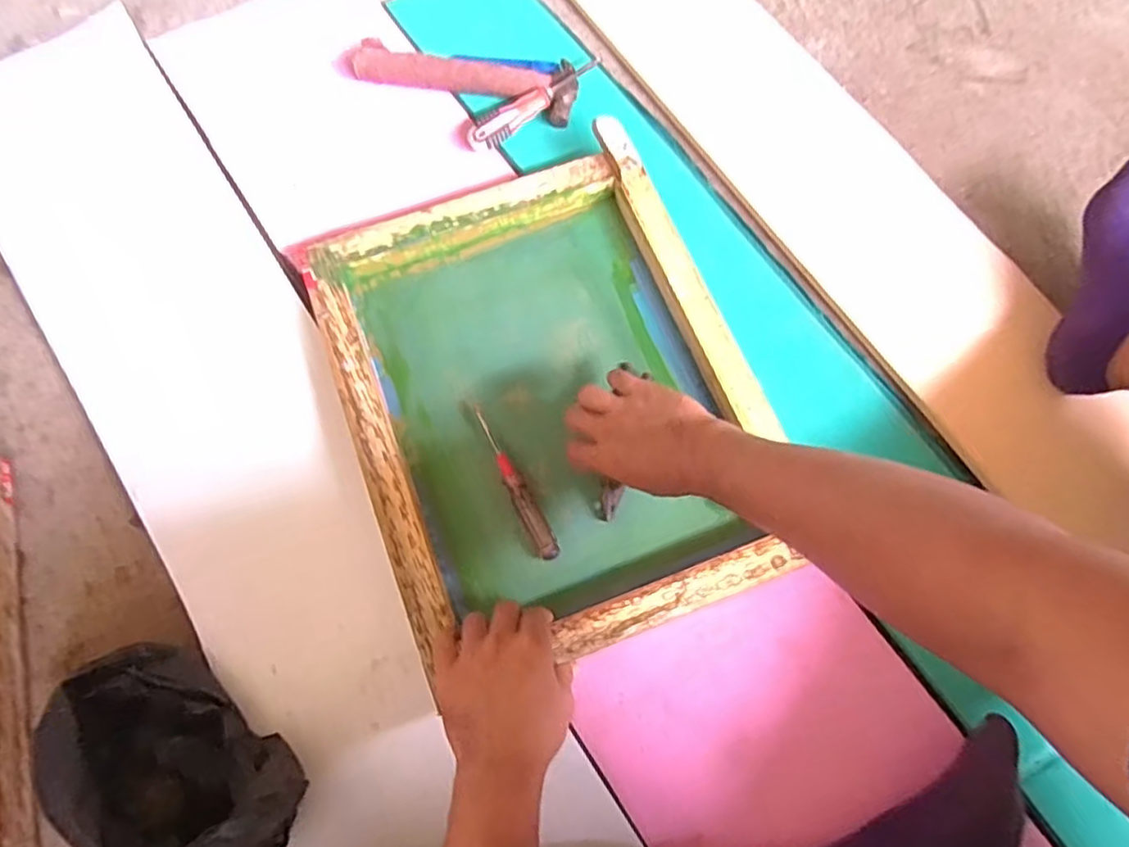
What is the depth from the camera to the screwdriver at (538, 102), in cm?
74.6
